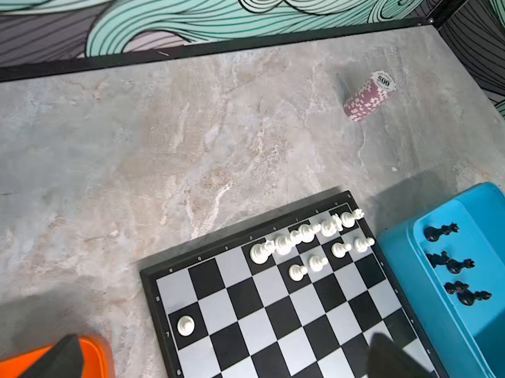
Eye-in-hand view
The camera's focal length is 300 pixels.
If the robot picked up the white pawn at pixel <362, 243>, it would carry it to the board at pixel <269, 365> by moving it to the left in the frame.
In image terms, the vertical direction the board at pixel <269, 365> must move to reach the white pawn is up.
